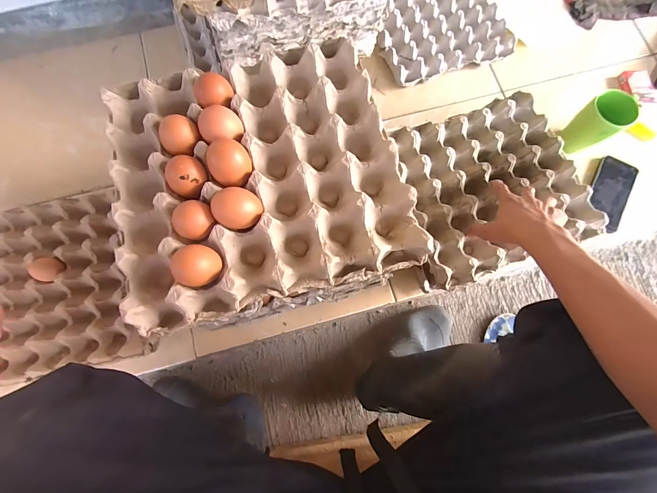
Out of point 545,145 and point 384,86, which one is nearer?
point 545,145

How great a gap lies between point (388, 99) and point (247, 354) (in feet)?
2.227

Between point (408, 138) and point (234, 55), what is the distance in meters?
0.340

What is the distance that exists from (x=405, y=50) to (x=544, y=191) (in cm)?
44.6

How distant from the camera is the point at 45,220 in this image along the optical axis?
0.600m

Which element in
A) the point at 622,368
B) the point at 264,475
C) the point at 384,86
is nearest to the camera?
the point at 622,368

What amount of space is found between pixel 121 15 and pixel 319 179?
780 mm

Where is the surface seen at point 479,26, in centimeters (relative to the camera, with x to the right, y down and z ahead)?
(35.7, -52.1, 76.4)

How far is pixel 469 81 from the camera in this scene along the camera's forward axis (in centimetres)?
77.4

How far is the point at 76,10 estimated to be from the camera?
709 mm

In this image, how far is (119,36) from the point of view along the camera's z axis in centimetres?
77.6

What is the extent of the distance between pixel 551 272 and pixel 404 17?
2.304 feet

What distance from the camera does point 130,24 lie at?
2.497ft

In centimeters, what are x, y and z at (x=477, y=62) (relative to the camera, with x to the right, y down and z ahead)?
(35.5, -43.9, 76.5)

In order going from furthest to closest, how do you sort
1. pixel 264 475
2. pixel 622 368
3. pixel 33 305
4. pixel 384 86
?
pixel 384 86 > pixel 33 305 > pixel 264 475 > pixel 622 368

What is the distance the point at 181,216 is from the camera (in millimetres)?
310

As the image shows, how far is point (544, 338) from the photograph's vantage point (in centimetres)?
37.1

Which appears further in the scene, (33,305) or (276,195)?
(33,305)

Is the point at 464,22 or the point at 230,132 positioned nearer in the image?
the point at 230,132

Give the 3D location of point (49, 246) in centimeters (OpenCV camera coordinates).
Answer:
(-54.1, 0.1, 59.5)

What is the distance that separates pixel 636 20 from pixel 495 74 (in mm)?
412

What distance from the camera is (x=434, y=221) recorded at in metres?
0.552

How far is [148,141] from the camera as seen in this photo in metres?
0.366
